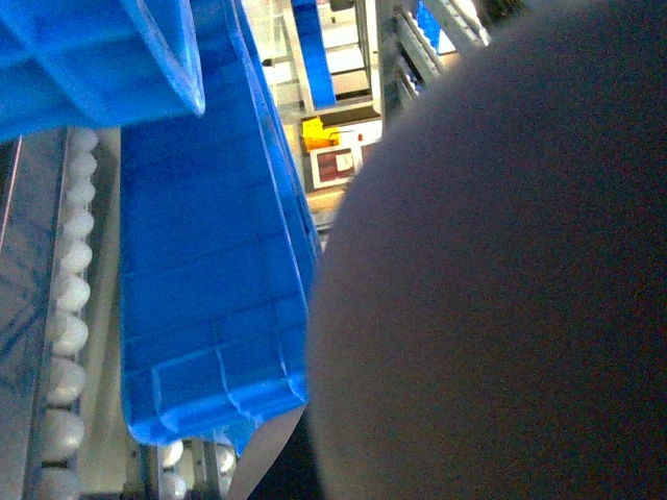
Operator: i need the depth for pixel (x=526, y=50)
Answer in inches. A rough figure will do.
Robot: 2 inches or so.
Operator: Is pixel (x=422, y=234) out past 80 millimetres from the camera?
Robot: no
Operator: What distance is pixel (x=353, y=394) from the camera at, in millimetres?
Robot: Depth: 61 millimetres.
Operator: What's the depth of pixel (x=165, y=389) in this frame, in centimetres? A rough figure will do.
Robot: It's 30 centimetres away.
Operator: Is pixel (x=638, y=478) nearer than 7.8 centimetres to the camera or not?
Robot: yes
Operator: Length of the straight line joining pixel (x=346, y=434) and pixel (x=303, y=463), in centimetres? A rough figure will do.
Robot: Just about 3 centimetres.
